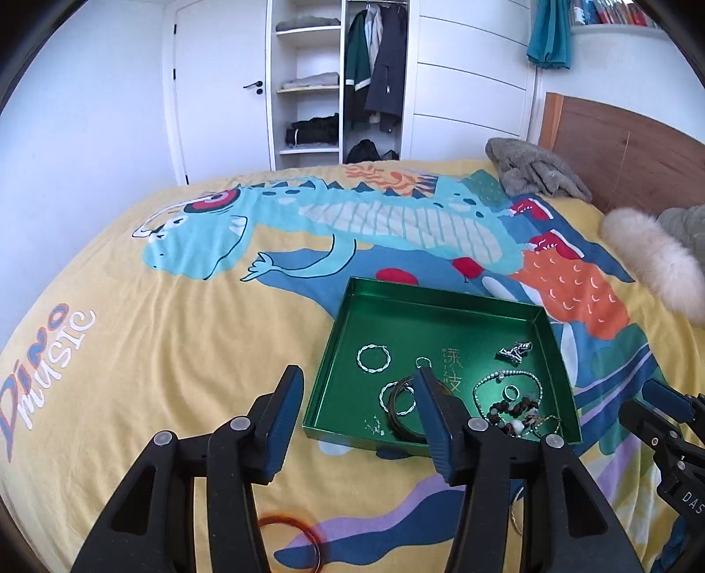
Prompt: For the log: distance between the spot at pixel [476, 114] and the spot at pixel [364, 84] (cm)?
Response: 62.5 cm

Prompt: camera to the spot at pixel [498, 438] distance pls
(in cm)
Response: 6.7 cm

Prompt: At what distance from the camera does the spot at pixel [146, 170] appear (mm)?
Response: 1465 mm

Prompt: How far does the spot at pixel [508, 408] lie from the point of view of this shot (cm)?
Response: 26.0 cm

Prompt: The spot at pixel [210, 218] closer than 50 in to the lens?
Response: yep

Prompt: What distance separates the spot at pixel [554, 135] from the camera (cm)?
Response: 84.9 cm

